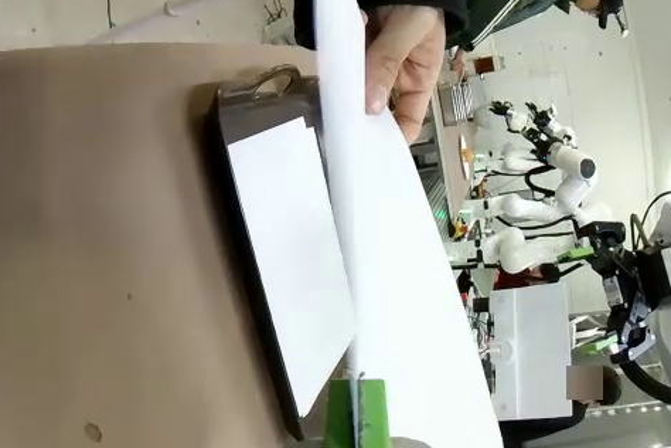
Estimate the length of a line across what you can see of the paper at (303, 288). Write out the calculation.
Real size ≈ 30.4 cm
Edge pixels: (269, 131), (325, 383)
Size in the image = √((325 - 269)² + (383 - 131)²) = 258 px
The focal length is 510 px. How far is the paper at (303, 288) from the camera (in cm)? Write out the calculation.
Distance from the camera = focal length × real size / size in the image = 510 × 30.4 / 258 = 60.1 cm
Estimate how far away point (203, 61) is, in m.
0.444
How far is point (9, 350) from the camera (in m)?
0.242
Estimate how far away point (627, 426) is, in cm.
367.5
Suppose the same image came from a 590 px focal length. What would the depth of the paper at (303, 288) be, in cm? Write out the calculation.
Distance from the camera = focal length × real size / size in the image = 590 × 30.4 / 258 = 69.5 cm
